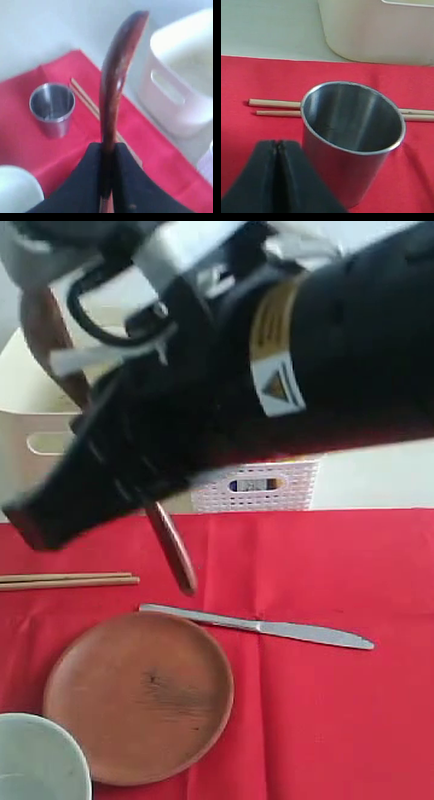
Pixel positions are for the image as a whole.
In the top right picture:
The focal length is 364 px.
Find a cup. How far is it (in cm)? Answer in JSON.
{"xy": [352, 131], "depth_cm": 31.4}
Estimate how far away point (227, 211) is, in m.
0.076
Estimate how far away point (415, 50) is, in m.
0.465
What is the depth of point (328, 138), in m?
0.321
